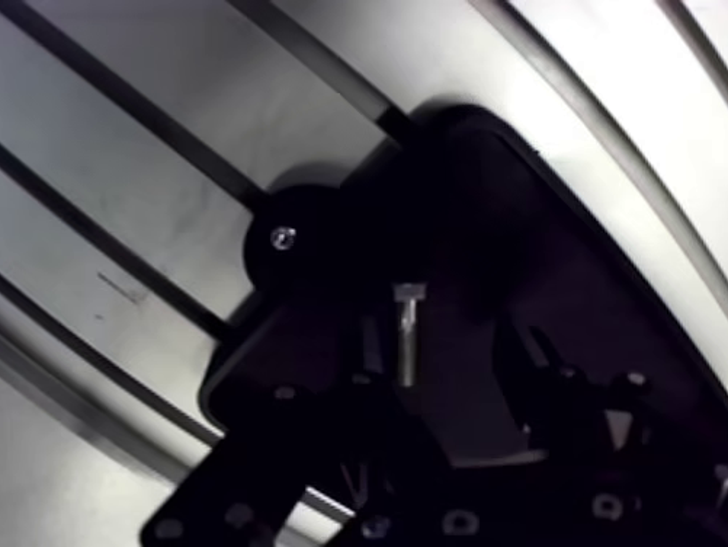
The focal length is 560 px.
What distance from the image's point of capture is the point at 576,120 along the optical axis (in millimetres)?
173

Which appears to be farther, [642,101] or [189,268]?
[189,268]

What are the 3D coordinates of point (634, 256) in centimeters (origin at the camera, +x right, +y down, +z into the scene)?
(10.2, -0.6, 19.4)

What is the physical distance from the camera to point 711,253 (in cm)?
19.4

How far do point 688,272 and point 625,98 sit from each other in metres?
0.077

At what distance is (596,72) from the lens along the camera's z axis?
0.165m

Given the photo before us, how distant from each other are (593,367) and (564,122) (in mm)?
97

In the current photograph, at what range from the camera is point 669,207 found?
19.1 centimetres

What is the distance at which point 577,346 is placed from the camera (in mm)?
205

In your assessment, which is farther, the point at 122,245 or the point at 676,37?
the point at 122,245

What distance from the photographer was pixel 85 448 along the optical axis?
220 millimetres

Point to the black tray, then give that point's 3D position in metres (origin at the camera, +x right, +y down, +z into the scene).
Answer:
(560, 248), at (0.068, -0.009, 0.186)

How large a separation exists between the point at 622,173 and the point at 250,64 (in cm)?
13.1

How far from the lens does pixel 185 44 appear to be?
0.527 feet

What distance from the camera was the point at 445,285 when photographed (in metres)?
0.192

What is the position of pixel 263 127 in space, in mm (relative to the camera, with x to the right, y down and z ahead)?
(-32, -47, 173)
